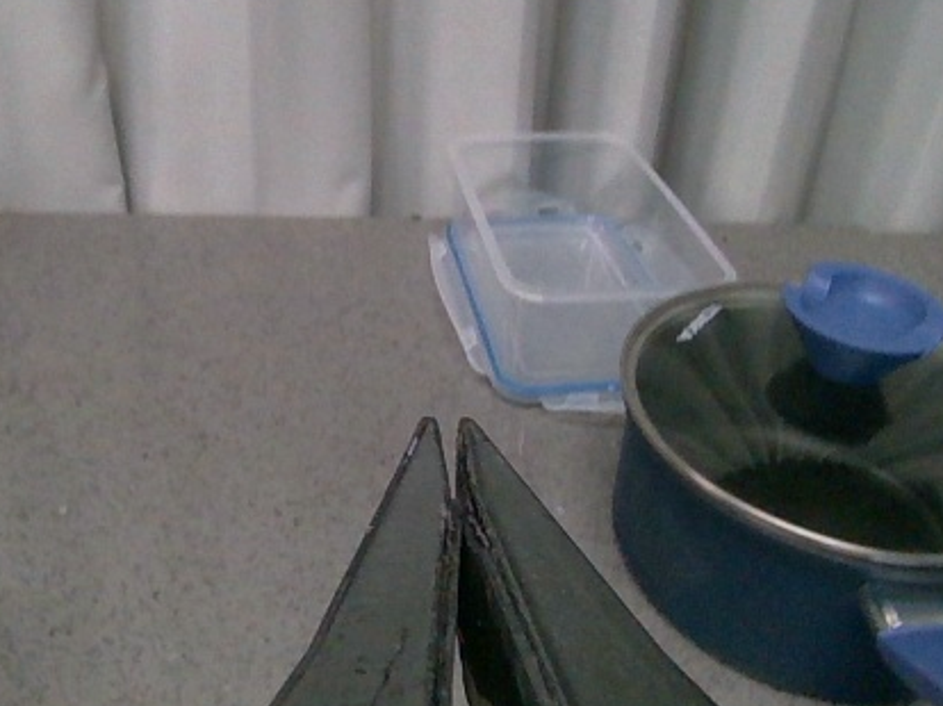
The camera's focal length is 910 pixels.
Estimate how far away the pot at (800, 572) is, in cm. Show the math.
Physical size ≈ 16.9 cm
Opposite edges: (845, 265), (845, 700)
Apparent size = 700 - 265 = 435 px
Depth = focal length × physical size / apparent size = 910 × 16.9 / 435 = 35.4 cm
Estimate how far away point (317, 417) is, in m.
0.497
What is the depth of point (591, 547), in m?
0.418
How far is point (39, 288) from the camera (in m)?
0.618
